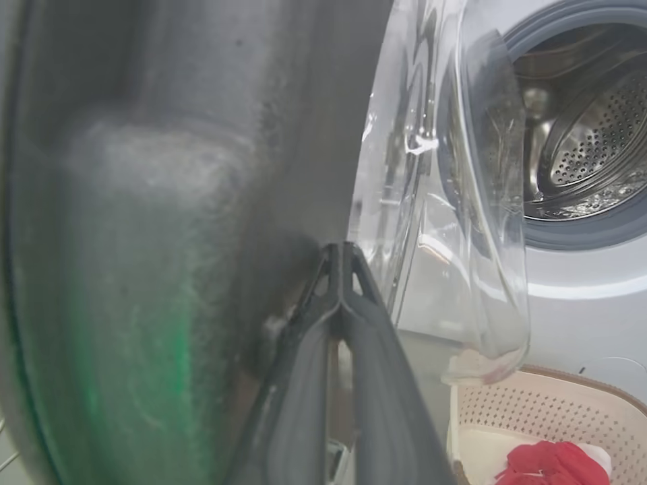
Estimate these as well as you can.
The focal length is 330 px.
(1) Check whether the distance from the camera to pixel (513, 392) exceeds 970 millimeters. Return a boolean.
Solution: false
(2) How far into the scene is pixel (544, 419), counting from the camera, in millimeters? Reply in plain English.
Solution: The depth of pixel (544, 419) is 534 millimeters.
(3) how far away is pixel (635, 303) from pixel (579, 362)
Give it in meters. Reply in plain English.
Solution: The estimated distance from pixel (635, 303) to pixel (579, 362) is 0.155 meters.
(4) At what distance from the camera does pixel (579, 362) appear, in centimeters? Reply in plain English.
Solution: The estimated depth of pixel (579, 362) from the camera is 56.6 centimeters.
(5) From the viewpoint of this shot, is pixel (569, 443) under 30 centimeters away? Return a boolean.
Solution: false
